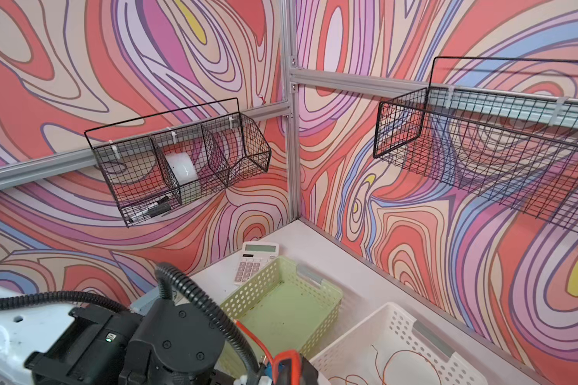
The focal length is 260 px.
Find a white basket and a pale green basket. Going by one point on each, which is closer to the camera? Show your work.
White basket: at (391, 331), depth ≈ 59.0 cm
Pale green basket: at (285, 304), depth ≈ 68.4 cm
Depths: 59.0 < 68.4
Closer: white basket
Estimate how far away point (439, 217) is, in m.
0.603
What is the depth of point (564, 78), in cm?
38.1
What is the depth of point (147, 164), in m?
0.648
